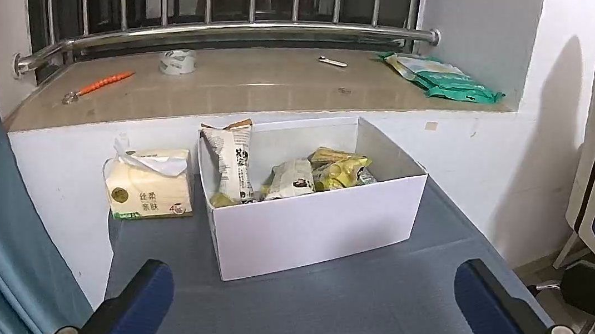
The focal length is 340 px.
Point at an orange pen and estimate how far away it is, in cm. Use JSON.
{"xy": [71, 97], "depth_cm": 60.7}
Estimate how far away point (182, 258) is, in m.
0.434
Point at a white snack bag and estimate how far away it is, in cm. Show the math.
Position in the image: (228, 142)
Opposite edges: (226, 126), (227, 196)
Span in pixels = sqrt((227 - 226)^2 + (196 - 126)^2) = 70 px
Physical span: about 10.5 cm
Distance from the camera = focal length * physical span / span in pixels = 340 * 10.5 / 70 = 51.0 cm
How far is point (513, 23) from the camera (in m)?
0.727
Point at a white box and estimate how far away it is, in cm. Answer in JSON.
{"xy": [262, 238], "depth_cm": 39.4}
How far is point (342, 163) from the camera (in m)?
0.504
